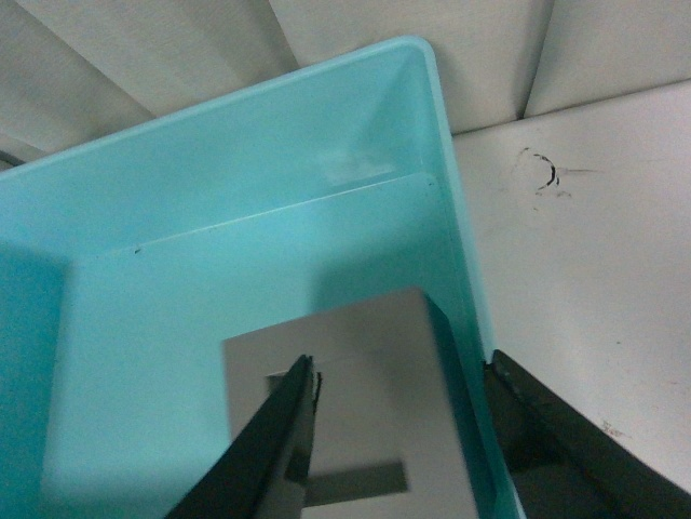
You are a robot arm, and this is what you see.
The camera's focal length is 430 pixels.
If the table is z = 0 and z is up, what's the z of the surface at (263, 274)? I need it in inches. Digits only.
0

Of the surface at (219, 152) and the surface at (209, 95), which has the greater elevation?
surface at (209, 95)

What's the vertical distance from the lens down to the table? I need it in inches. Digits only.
10

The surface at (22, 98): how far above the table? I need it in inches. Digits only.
5

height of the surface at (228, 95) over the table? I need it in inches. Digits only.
4

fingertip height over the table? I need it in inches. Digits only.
6

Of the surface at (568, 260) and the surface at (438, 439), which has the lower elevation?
surface at (568, 260)

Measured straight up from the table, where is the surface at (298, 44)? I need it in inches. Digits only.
4

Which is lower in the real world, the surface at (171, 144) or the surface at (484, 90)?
surface at (484, 90)

